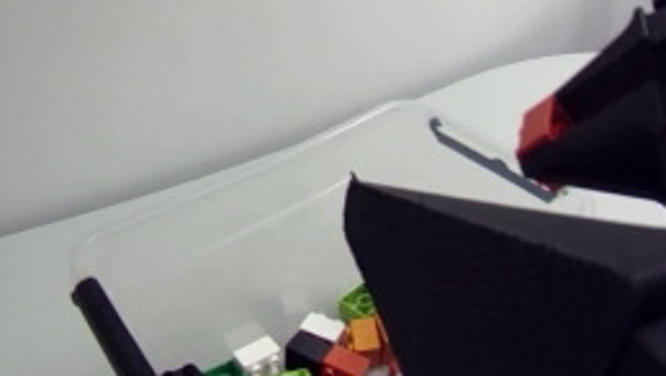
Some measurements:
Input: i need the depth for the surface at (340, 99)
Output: 29.6 in from the camera.
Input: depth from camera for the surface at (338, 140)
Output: Roughly 16.5 in from the viewpoint.
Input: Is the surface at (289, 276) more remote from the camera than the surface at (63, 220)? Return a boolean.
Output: False
